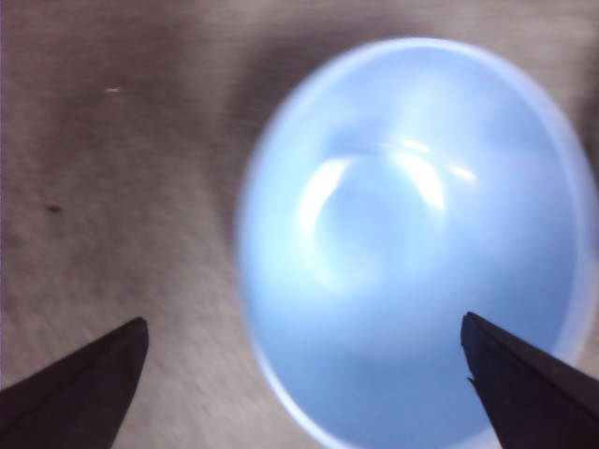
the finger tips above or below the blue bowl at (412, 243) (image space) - below
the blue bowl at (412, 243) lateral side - right
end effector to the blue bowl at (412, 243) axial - 3.0 inches
